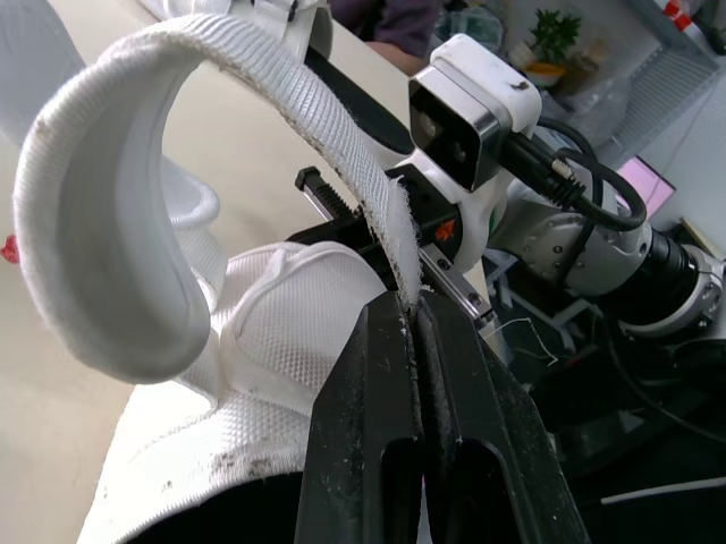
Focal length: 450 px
[request] What's the difference between how far pixel 465,116 is and how far pixel 62,129 is from the camera? Round it. Use a full sentence.
[reply] Relative to the camera, pixel 465,116 is deeper than pixel 62,129 by 4 inches.
[request] Can you tell how far pixel 629,328 is from the camera? Round it. Use a full sentence.
[reply] The estimated depth of pixel 629,328 from the camera is 11 inches.
[request] Using depth, how far is pixel 523,435 from pixel 541,268? Round it. Use a full sentence.
[reply] The actual distance between pixel 523,435 and pixel 541,268 is close to 9 inches.
[request] Which is farther out, pixel 541,268 or pixel 296,450? Use a full sentence.
[reply] Of the pair pixel 541,268 and pixel 296,450, the one farther out is pixel 541,268.
